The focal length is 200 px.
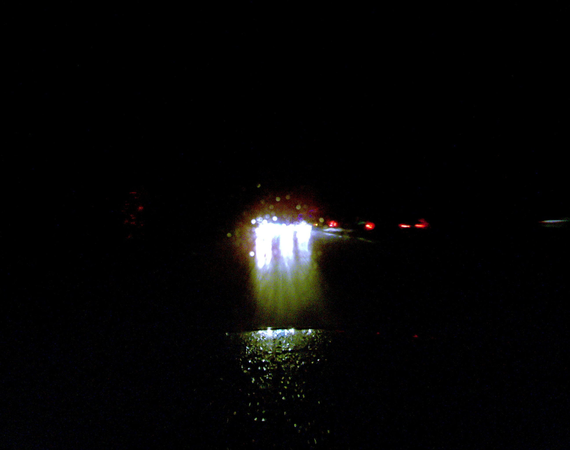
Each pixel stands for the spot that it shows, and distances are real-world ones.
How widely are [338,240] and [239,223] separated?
31.4m

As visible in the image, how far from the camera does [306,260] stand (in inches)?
375

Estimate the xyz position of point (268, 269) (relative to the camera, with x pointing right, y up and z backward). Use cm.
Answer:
(-67, -162, -766)

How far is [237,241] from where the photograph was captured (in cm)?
2276

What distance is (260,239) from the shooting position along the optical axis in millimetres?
25404

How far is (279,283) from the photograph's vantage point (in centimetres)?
107

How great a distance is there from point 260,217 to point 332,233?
39.2m

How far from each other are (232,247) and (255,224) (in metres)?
52.9

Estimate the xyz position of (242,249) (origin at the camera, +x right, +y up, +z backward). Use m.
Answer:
(-3.27, -1.65, -15.07)

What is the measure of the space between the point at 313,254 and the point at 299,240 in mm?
10012

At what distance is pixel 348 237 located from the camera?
22.1 meters

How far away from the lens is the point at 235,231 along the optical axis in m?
38.5

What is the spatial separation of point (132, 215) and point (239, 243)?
908cm

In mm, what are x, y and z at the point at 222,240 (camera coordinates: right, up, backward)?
(-7711, -1658, -24361)

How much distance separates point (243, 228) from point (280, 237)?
2535 centimetres

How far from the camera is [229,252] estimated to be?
13.4 m

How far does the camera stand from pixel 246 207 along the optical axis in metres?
43.5

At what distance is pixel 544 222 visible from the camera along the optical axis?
14119mm
